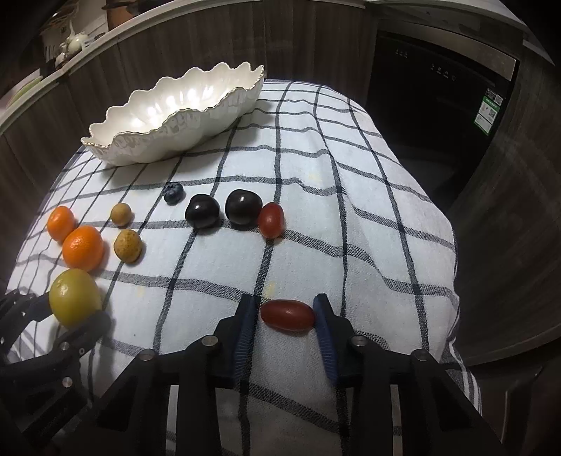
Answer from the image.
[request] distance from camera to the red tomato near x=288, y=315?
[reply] 111 millimeters
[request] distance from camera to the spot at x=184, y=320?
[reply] 122 millimeters
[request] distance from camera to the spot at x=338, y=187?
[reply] 165 millimeters
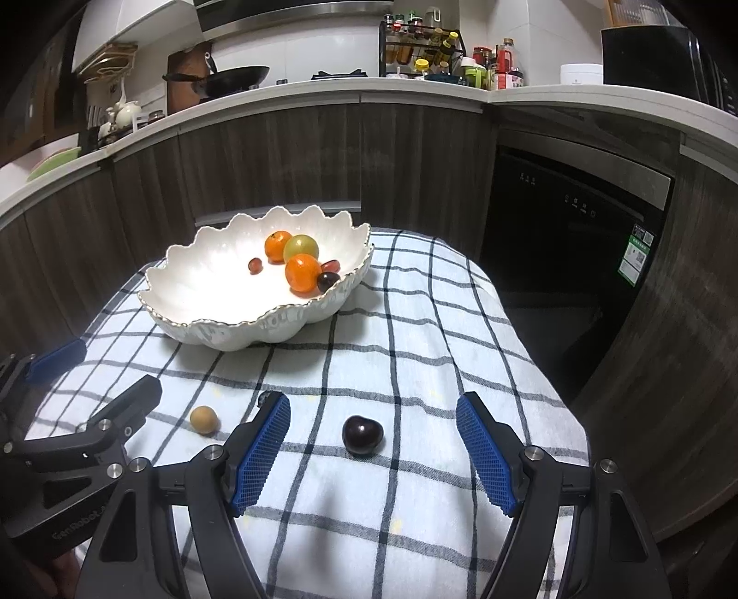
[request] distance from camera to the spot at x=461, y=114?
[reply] 644 millimeters
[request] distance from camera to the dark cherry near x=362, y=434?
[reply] 174 millimeters
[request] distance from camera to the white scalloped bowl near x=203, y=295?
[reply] 330 millimeters
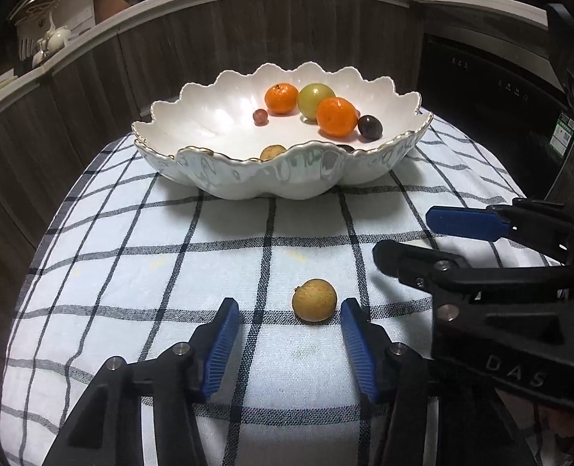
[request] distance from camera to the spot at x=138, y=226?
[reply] 180 millimeters
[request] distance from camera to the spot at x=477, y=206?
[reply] 171 millimeters
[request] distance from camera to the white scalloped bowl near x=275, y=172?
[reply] 127 millimeters
